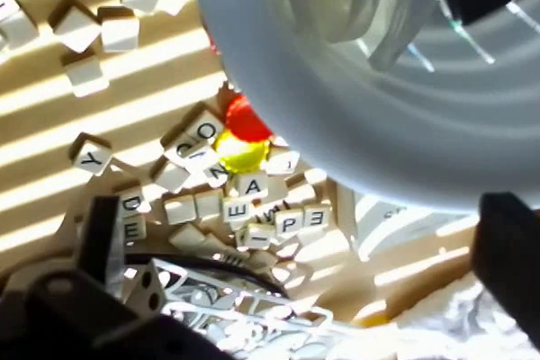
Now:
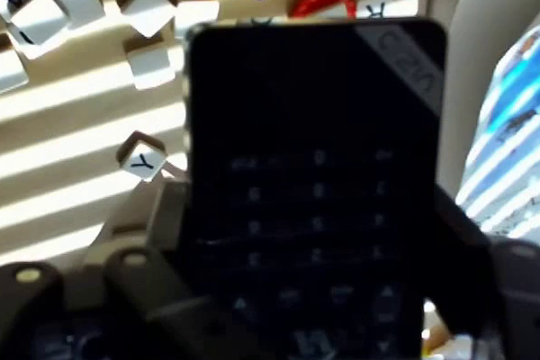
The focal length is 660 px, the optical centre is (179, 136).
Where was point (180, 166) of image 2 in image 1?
[126, 160]
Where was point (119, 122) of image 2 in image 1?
[66, 126]
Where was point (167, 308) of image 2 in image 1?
on the gripper
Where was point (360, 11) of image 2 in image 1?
hidden
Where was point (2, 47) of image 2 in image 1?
out of view
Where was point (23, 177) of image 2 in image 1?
out of view
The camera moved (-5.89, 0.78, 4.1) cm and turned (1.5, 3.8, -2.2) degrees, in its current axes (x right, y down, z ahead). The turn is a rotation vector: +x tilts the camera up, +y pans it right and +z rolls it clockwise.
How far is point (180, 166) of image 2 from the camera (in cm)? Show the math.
In image 1: (126, 160)
Lens distortion: small
With the camera's turn undone = (126, 160) rotated by (-1.5, -3.8, 2.2) degrees = (80, 175)
Disparity in x = 80 - 180 = -100 px
Pixels from centre = 80 - 179 = -99 px
Depth = (focal length * move right - pixels from centre * move ahead) / disparity = (660 * (-5.89) - (-99) * 4.1) / (-100) = (-3887.4 - (-405.9)) / (-100) = -3481.5 / (-100) = 34.8 cm
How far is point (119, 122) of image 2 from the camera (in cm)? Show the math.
In image 1: (66, 126)
Lens distortion: small
With the camera's turn undone = (66, 126) rotated by (-1.5, -3.8, 2.2) degrees = (21, 138)
Disparity in x = 21 - 119 = -98 px
Pixels from centre = 21 - 179 = -158 px
Depth = (focal length * move right - pixels from centre * move ahead) / disparity = (660 * (-5.89) - (-158) * 4.1) / (-98) = (-3887.4 - (-647.8)) / (-98) = -3239.6 / (-98) = 33.1 cm
